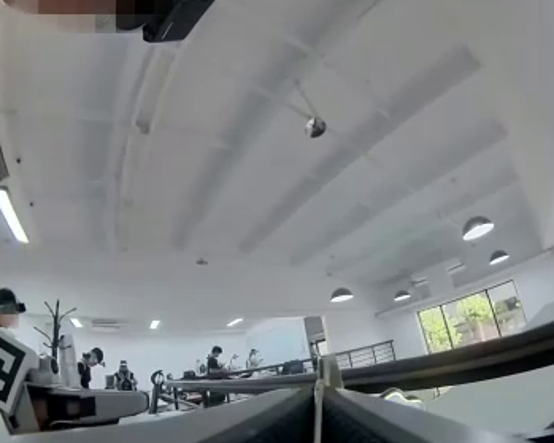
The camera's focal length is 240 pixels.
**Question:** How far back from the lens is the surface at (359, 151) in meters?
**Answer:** About 3.43 metres

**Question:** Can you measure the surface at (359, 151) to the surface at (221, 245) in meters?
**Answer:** About 3.57 metres

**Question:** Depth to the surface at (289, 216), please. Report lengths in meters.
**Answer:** About 4.64 metres

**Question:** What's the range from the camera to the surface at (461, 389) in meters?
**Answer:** About 1.26 metres

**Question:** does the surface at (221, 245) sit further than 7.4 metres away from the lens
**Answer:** Nope

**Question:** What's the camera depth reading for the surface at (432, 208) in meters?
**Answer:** About 4.62 metres

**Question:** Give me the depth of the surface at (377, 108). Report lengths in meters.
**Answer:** About 3.00 metres

